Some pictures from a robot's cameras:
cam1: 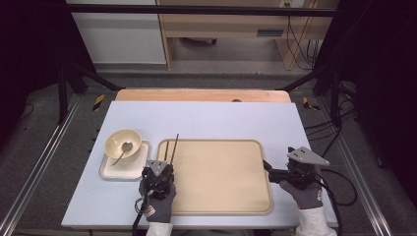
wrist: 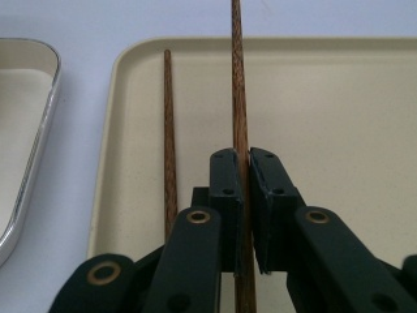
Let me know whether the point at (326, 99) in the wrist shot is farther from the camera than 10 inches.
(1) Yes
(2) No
2
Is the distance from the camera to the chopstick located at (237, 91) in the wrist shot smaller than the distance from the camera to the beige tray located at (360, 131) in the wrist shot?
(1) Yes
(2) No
1
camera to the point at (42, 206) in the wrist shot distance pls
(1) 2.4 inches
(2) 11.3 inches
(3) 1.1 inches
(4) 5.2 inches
4
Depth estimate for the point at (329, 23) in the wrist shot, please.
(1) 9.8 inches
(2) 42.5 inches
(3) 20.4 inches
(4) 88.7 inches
1
